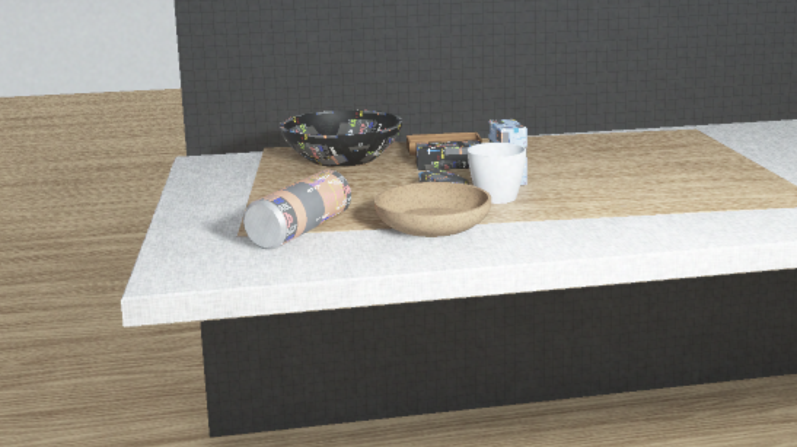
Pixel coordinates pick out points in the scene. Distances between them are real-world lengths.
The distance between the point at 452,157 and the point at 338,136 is 15cm.
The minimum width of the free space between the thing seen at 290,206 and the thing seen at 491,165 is 15cm.
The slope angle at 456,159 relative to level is 90°.
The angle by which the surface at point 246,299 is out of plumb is 0°.
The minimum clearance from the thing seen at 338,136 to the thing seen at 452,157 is 3cm.
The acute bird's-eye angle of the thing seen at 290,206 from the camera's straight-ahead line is 29°.
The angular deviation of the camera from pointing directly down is 72°.
